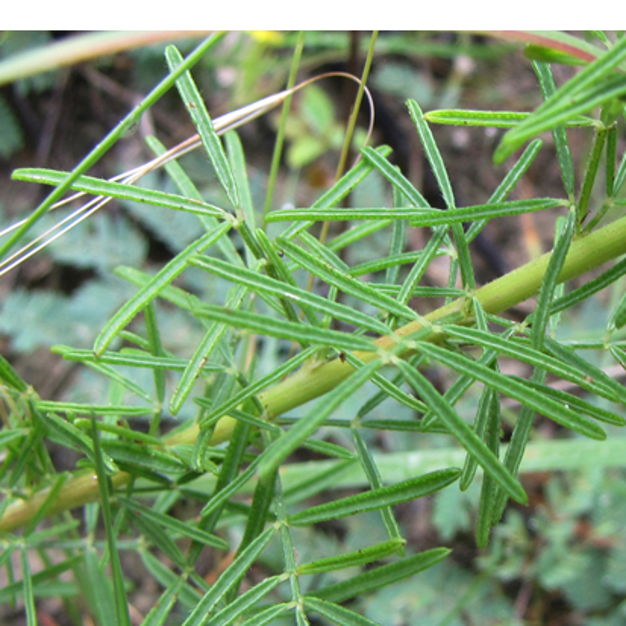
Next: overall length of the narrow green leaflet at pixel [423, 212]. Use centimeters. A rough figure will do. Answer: At full length, the narrow green leaflet at pixel [423, 212] measures close to 3cm.
